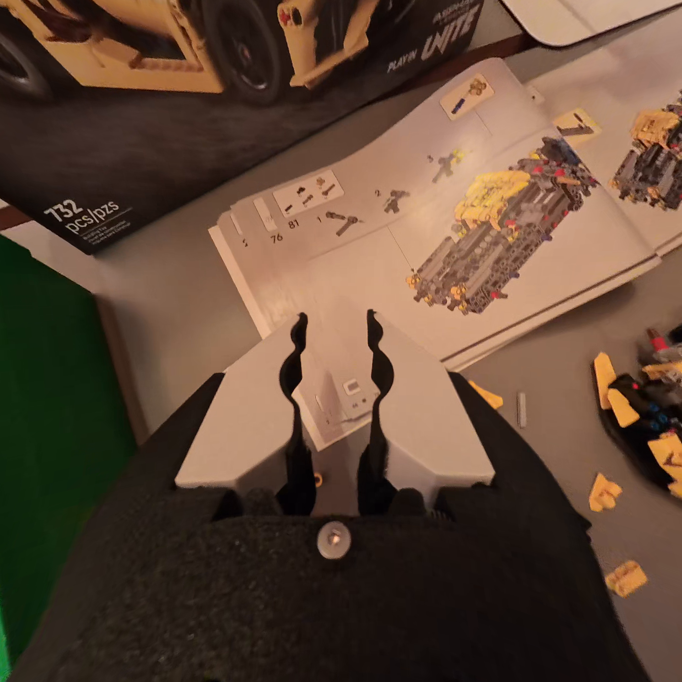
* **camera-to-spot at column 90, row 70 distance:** 6in
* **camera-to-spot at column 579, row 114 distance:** 10in
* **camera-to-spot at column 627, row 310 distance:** 9in
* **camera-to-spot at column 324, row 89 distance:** 9in
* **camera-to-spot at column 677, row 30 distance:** 11in
